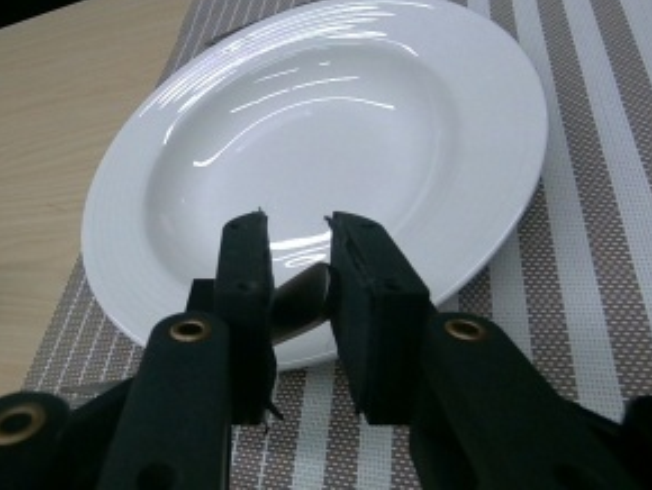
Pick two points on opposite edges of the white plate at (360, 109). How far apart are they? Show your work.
True size ≈ 20.9 cm
Edge pixels: (90, 191), (544, 128)
Apparent size = √((544 − 90)² + (191 − 128)²) = 458 px
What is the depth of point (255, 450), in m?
0.183
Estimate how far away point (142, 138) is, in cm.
27.5
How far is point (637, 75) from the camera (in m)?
0.212
